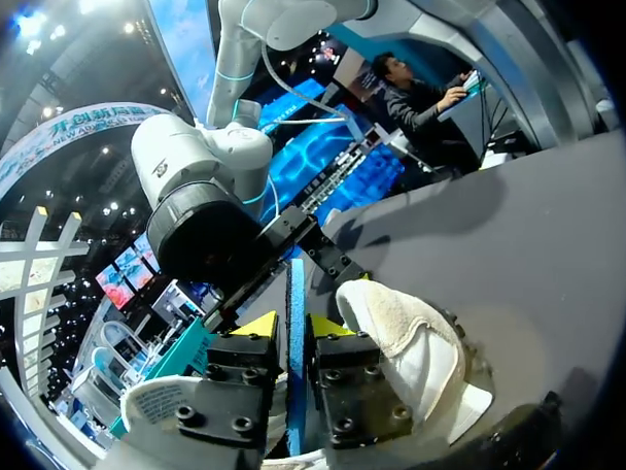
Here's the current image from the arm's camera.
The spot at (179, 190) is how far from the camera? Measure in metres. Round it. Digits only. 0.12
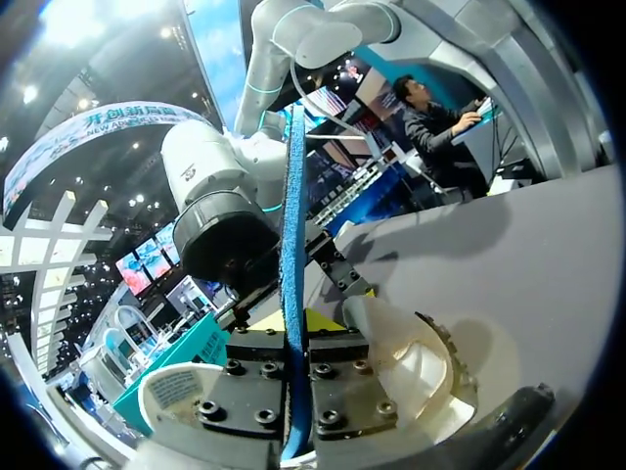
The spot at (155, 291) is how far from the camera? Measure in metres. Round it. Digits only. 4.72
